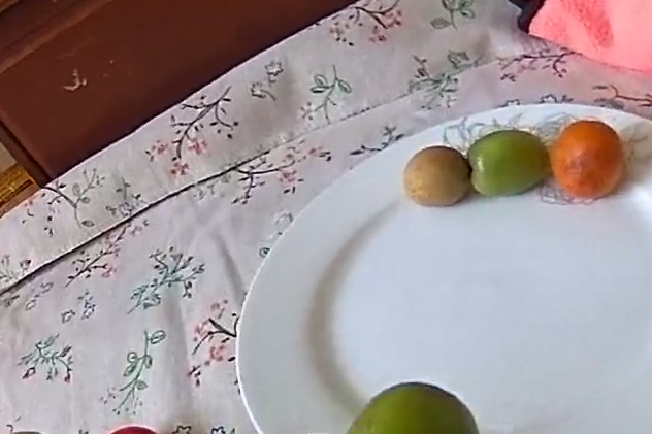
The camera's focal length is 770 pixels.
If you widened the canvas to add room next to the brown fruit at [436, 176] on the side away from the orange fruit at [588, 158], which edge would you extend, right or left?
Left.
Starting your eye at the brown fruit at [436, 176] in the image and moving it to the orange fruit at [588, 158], does your gaze move right or left?
Right.
